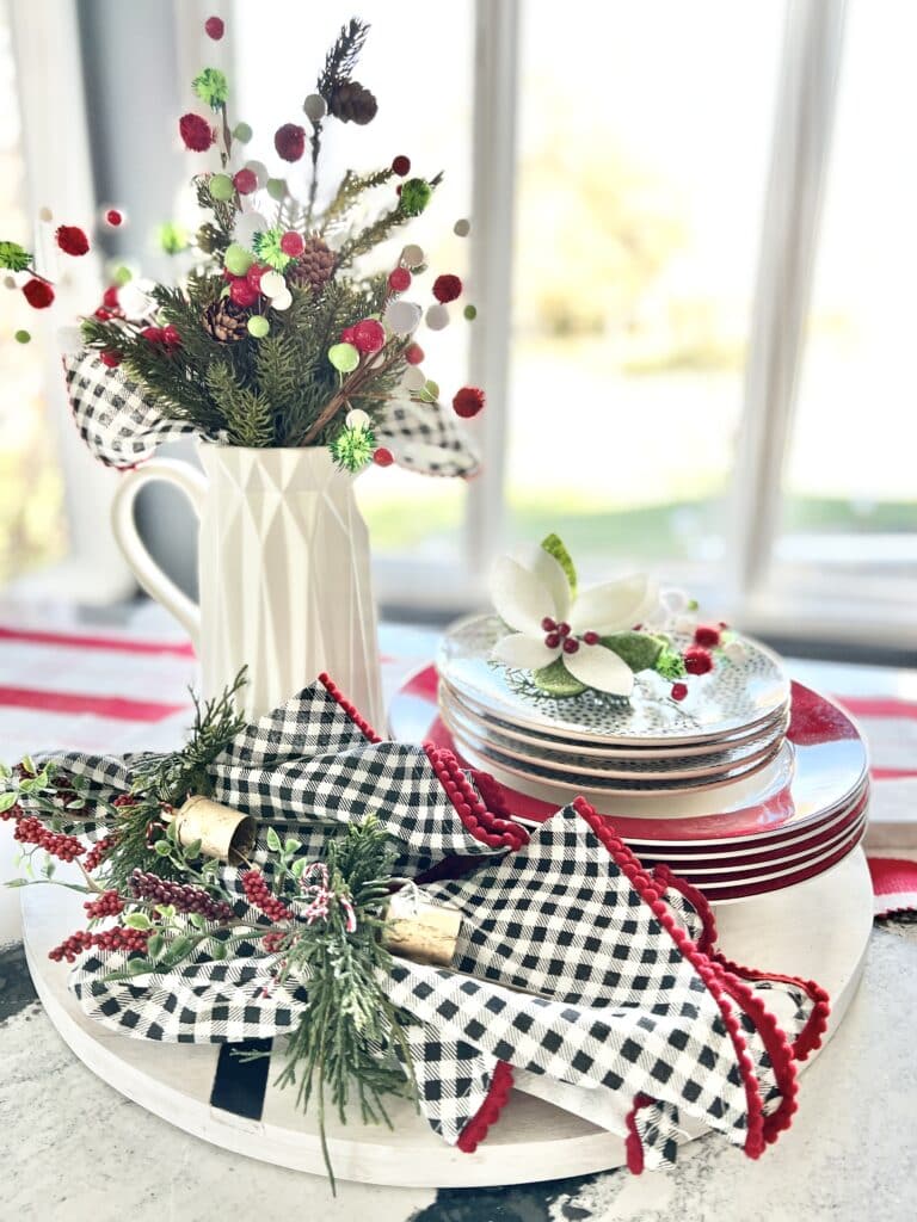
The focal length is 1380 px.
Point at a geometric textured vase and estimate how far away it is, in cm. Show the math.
Location: (269, 572)
Edge pixels: (201, 445), (379, 726)
Size in pixels = sqrt((379 - 201)^2 + (726 - 445)^2) = 333 px
Physical size ≈ 20.7 cm
Depth = focal length * physical size / size in pixels = 1380 * 20.7 / 333 = 85.8 cm
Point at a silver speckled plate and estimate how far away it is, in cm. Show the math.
Location: (608, 713)
Edge pixels: (442, 676), (781, 708)
Size in pixels = sqrt((781 - 442)^2 + (708 - 676)^2) = 341 px
Physical size ≈ 21.0 cm
Depth = focal length * physical size / size in pixels = 1380 * 21.0 / 341 = 85.0 cm
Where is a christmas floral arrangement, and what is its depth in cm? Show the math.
Location: (598, 627)
Edge pixels: (493, 600), (740, 659)
Size in pixels = sqrt((740 - 493)^2 + (659 - 600)^2) = 254 px
Physical size ≈ 16.2 cm
Depth = focal length * physical size / size in pixels = 1380 * 16.2 / 254 = 88.0 cm
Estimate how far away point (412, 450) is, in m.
0.961
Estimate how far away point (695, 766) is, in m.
0.804
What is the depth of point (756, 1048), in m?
0.665
